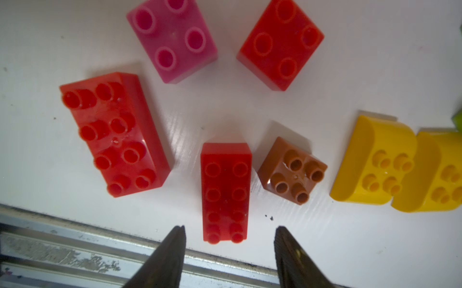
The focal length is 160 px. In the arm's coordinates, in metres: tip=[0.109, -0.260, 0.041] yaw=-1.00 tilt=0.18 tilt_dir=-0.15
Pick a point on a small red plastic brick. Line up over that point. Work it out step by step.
Small red plastic brick: pixel (105, 101)
Going straight down, the gripper lands at: (229, 224)
Offset right in the image ≈ -0.061 m
Offset up in the image ≈ 0.071 m
Image right, in the arm's axes = (cos(yaw), sin(yaw)) = (cos(-1.00), sin(-1.00)) = (0.540, -0.841)
Image up, in the arm's axes = (-sin(yaw), cos(yaw)) = (0.841, 0.540)
Move = offset right × image right + offset up × image up = -0.061 × (0.540, -0.841) + 0.071 × (0.841, 0.540) = (0.027, 0.090) m
Target = tip + move = (0.109, -0.260) + (0.027, 0.090) = (0.136, -0.170) m
Length of the move = √(0.027² + 0.090²) = 0.094 m
Lined up already (within 0.02 m)? 0.094 ≥ 0.02, so no
